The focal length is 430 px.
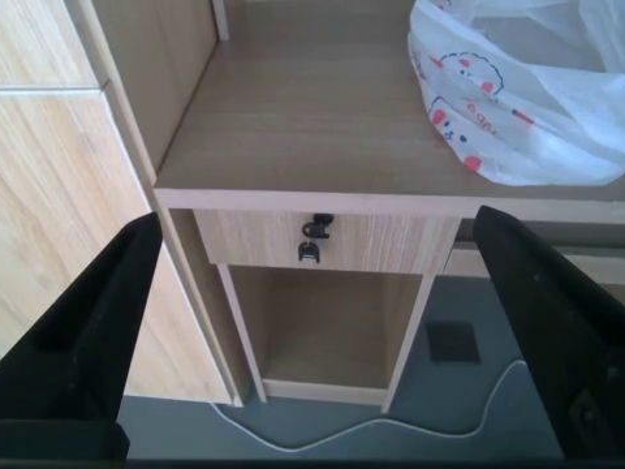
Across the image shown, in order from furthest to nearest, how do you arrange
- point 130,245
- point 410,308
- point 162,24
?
point 410,308 → point 162,24 → point 130,245

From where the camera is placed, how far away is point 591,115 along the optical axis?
1.165ft

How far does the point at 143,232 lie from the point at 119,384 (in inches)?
1.65

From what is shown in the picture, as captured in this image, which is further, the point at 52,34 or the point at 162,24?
the point at 162,24

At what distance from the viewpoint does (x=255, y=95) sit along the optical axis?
0.538 metres

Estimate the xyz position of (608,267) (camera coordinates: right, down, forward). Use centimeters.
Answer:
(34.7, 4.0, 53.0)

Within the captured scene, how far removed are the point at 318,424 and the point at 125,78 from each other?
84.0cm

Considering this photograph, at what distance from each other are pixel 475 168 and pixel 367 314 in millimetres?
616

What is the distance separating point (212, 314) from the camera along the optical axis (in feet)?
2.195

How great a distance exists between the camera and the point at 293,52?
0.605m

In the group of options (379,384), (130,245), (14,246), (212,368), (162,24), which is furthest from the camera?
(379,384)

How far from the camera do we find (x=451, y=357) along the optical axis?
107.0 centimetres

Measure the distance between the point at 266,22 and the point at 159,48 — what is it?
0.280 m

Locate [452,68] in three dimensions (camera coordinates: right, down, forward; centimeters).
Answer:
(13.8, -16.4, 43.8)

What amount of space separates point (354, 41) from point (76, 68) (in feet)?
1.356

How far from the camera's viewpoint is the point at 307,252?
49.2 centimetres

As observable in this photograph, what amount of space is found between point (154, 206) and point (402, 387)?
792mm

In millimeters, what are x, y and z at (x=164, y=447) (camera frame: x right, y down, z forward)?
(-322, 466, 897)

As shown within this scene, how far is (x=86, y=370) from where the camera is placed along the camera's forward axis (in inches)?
3.17

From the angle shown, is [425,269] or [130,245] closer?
[130,245]

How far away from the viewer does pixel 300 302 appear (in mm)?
1006

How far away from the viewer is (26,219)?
18.87 inches

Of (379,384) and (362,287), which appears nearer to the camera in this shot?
(379,384)
